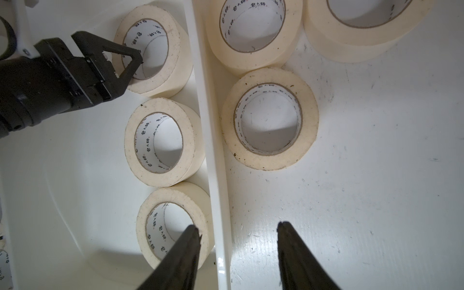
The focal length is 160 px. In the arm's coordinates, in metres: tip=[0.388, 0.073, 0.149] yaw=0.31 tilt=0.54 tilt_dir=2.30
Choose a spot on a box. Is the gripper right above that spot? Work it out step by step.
Box: at (222, 217)
Where the gripper would land: (257, 183)
Offset right in the image ≈ -0.024 m
Offset up in the image ≈ -0.013 m
Image right, in the arm's axes = (cos(yaw), sin(yaw)) = (cos(0.31), sin(0.31)) = (0.952, 0.305)
Image up, in the arm's axes = (-sin(yaw), cos(yaw)) = (-0.305, 0.952)
Move = offset right × image right + offset up × image up = -0.024 × (0.952, 0.305) + (-0.013) × (-0.305, 0.952) = (-0.019, -0.020) m
Target = tip + move = (0.388, 0.073) + (-0.019, -0.020) = (0.369, 0.053) m
Distance to move = √((-0.019)² + (-0.020)²) = 0.028 m
Lined up (within 0.02 m)? 0.028 ≥ 0.02, so no
